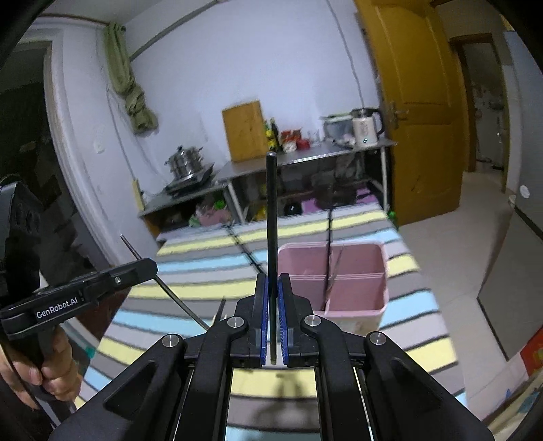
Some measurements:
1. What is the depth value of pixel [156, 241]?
149.3 centimeters
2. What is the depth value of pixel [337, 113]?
132.8 centimeters
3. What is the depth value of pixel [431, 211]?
144.9 centimeters
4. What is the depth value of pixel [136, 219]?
131.1 centimeters
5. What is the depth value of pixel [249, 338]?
6.9 centimeters
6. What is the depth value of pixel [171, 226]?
151.2 centimeters
